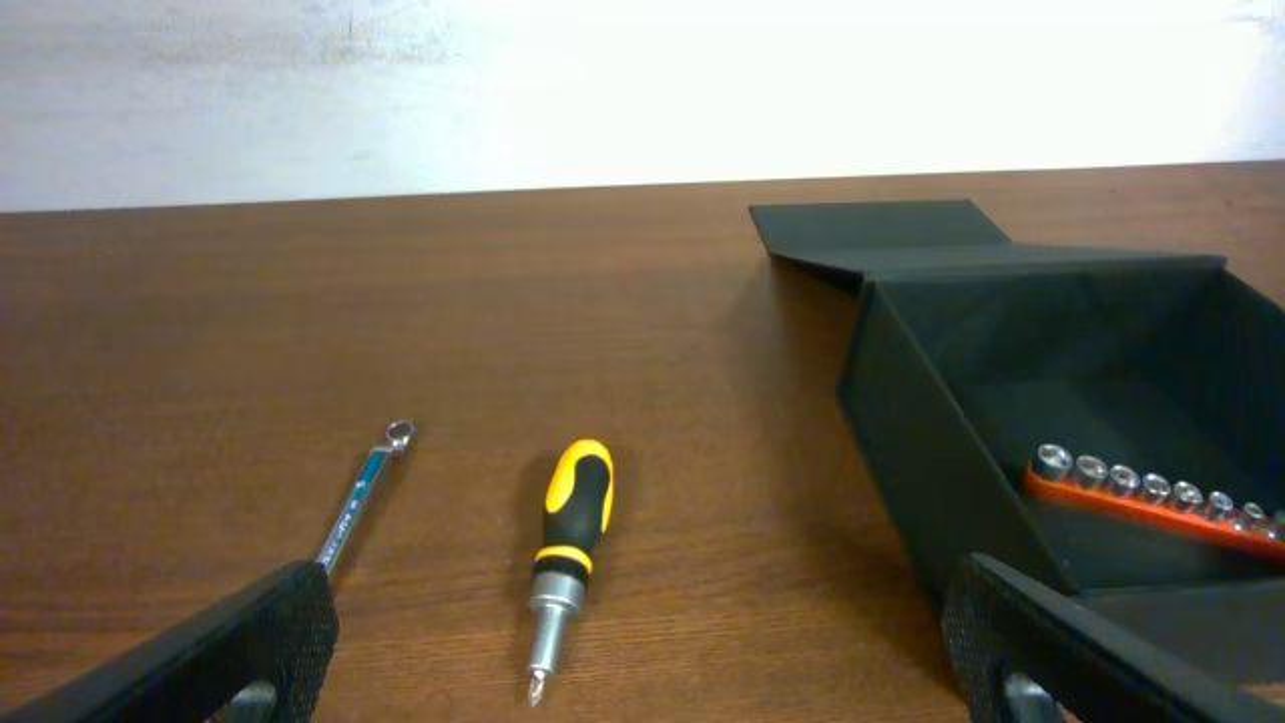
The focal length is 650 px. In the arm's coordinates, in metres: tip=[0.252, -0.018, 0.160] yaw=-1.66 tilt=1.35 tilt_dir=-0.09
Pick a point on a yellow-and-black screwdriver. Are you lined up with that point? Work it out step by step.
Yellow-and-black screwdriver: at (583, 489)
Where the gripper would land if it went straight down: below the picture
Gap right in the picture: about -0.025 m
Gap up in the picture: about 0.138 m
Picture right, in the arm's axes = (cos(yaw), sin(yaw)) = (cos(-1.66), sin(-1.66)) = (-0.089, -0.996)
Picture up, in the arm's axes = (-sin(yaw), cos(yaw)) = (0.996, -0.089)
Move = gap right * picture right + gap up * picture up = -0.025 * (-0.089, -0.996) + 0.138 * (0.996, -0.089) = (0.140, 0.013) m
New position = tip + move = (0.252, -0.018) + (0.140, 0.013) = (0.392, -0.005) m
Length of the move = sqrt(0.140^2 + 0.013^2) = 0.141 m
Lined up (within 0.02 m)? 0.141 >= 0.02, so no
